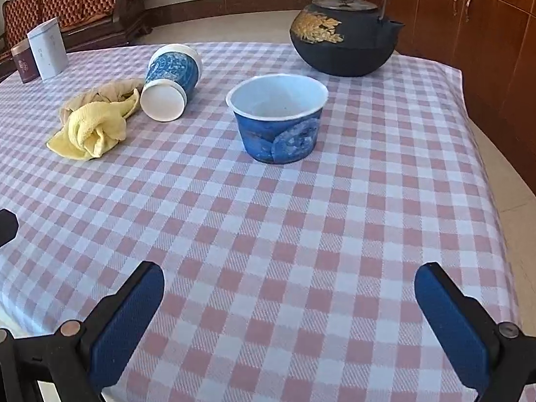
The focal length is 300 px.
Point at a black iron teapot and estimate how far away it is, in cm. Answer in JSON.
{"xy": [340, 35], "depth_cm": 32.3}
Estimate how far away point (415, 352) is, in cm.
14.0
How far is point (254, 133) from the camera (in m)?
0.24
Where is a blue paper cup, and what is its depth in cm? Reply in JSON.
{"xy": [284, 121], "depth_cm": 22.1}
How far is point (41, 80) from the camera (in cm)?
49.0
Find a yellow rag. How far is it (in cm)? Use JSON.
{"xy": [94, 130], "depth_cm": 24.2}
